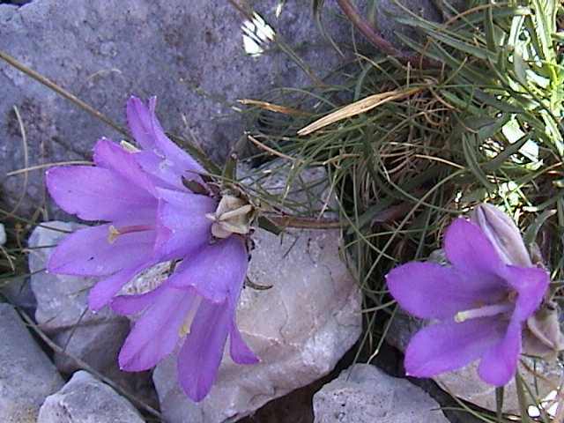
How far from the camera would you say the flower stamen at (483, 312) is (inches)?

about 12.1 inches

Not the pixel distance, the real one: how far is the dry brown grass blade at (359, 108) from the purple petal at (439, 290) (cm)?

about 9.9 centimetres

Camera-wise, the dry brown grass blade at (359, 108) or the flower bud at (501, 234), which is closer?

the flower bud

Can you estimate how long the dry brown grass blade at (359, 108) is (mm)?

about 39 millimetres

